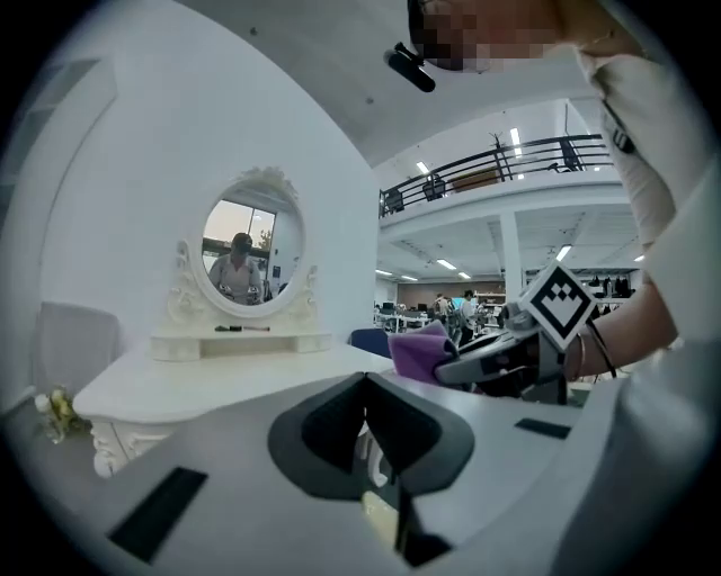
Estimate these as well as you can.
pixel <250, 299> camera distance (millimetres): 660
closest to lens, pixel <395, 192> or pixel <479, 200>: pixel <479, 200>
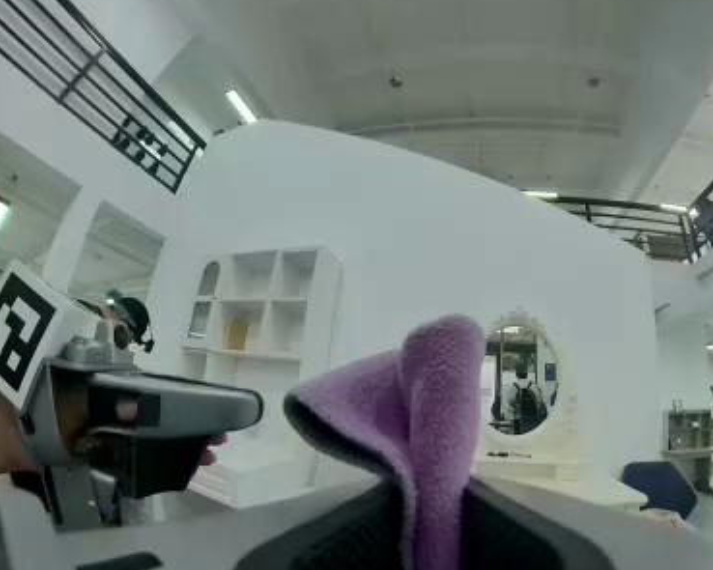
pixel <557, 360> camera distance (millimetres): 1170
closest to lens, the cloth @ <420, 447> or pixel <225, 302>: cloth @ <420, 447>
